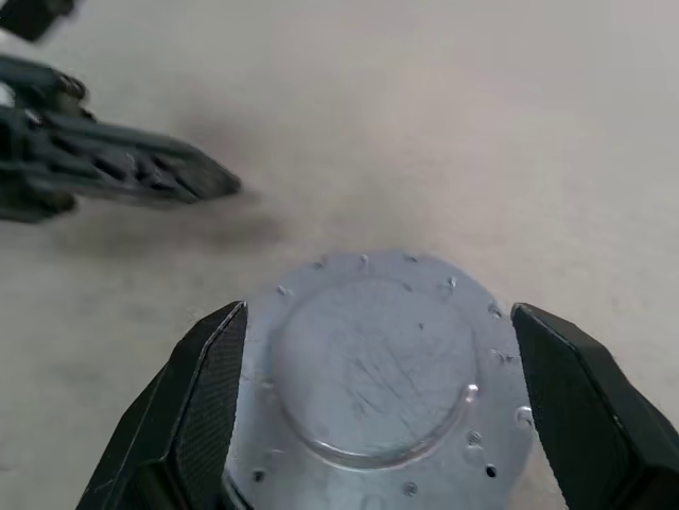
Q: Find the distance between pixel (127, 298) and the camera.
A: Maybe 159 millimeters.
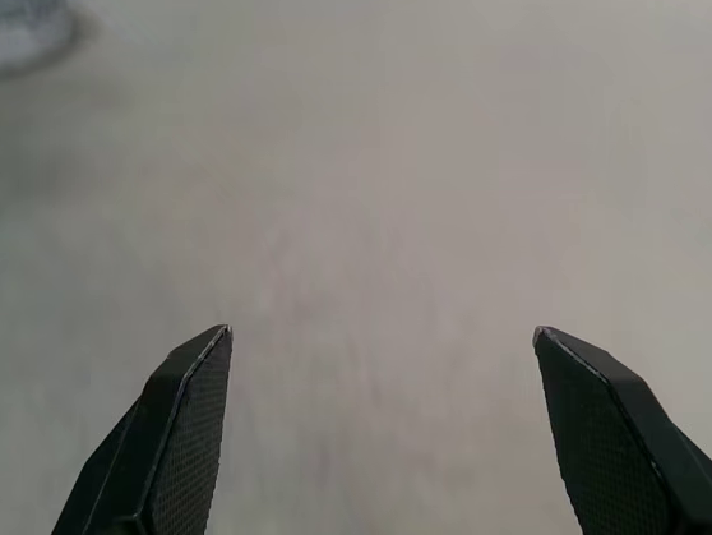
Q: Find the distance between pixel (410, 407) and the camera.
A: Maybe 178 millimeters.
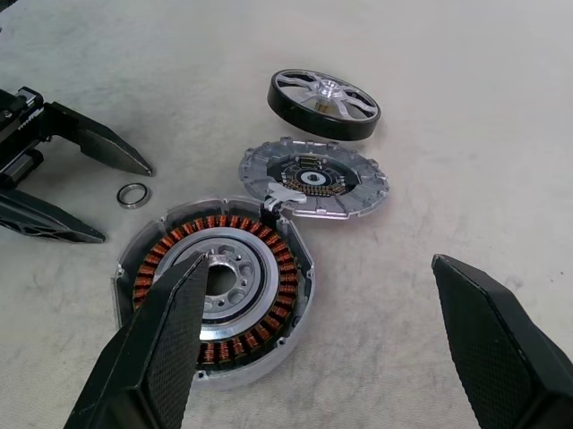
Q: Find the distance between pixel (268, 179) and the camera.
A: Maybe 203 millimeters.
